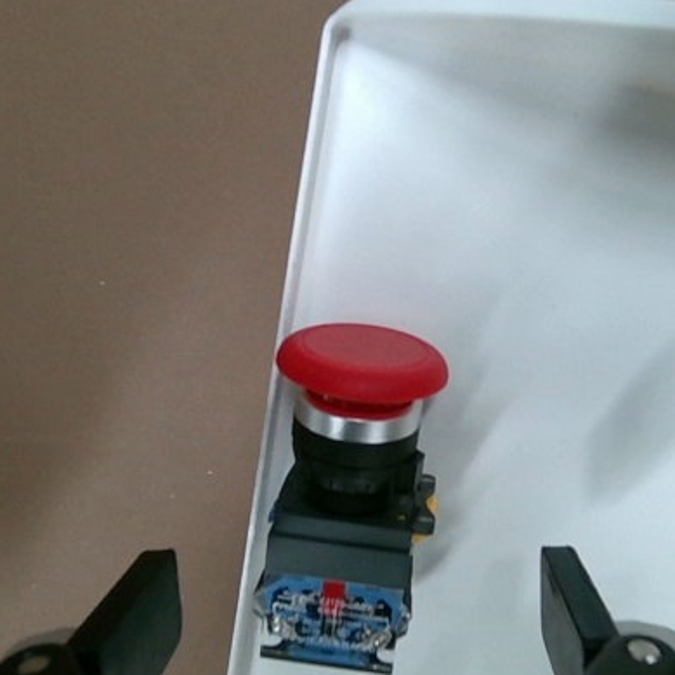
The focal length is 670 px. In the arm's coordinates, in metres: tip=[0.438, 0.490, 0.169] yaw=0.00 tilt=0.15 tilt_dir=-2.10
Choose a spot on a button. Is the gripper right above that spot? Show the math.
Button: at (356, 422)
Spot straight below the gripper: (359, 564)
Gap right in the picture ≈ 0.003 m
Gap up in the picture ≈ 0.044 m
Picture right, in the arm's axes = (cos(yaw), sin(yaw)) = (cos(0.00), sin(0.00)) = (1.000, 0.000)
Picture up, in the arm's axes = (-sin(yaw), cos(yaw)) = (0.000, 1.000)
Move = gap right × picture right + gap up × picture up = 0.003 × (1.000, 0.000) + 0.044 × (0.000, 1.000) = (0.003, 0.044) m
Goal = tip + move = (0.438, 0.490) + (0.003, 0.044) = (0.441, 0.534) m
Length of the move = √(0.003² + 0.044²) = 0.044 m
Lined up (within 0.02 m)? 0.044 ≥ 0.02, so no
